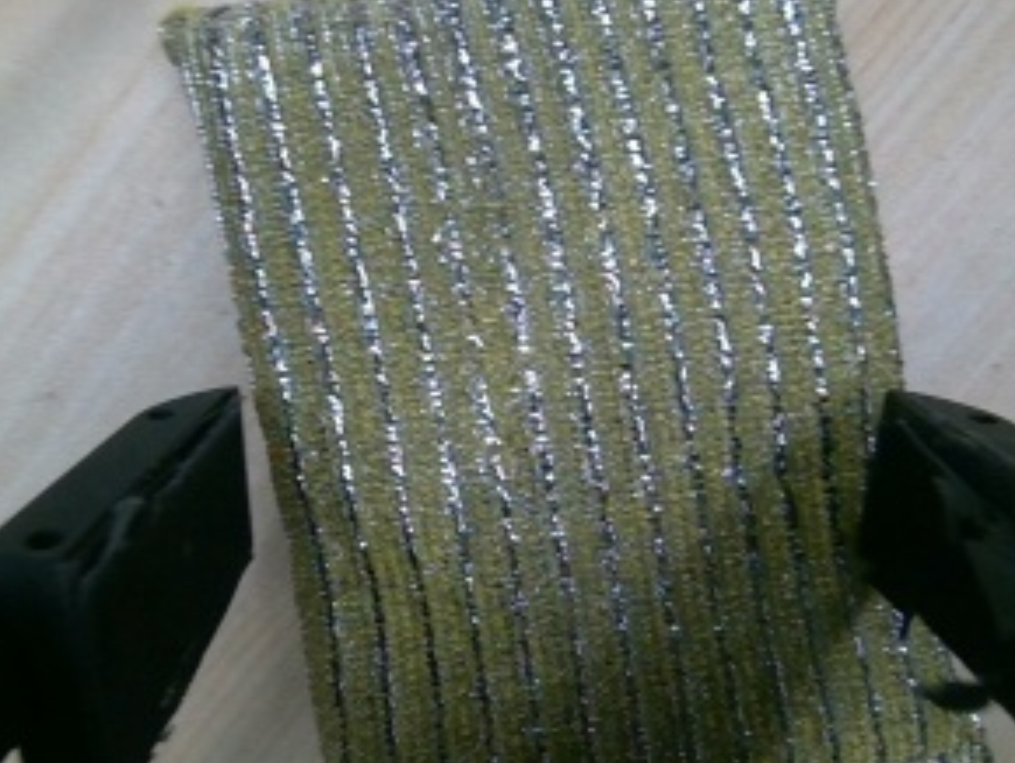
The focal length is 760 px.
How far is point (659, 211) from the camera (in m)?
0.103
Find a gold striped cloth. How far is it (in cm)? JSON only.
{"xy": [537, 152], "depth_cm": 10.4}
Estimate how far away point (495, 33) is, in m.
0.105
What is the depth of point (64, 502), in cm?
6.8
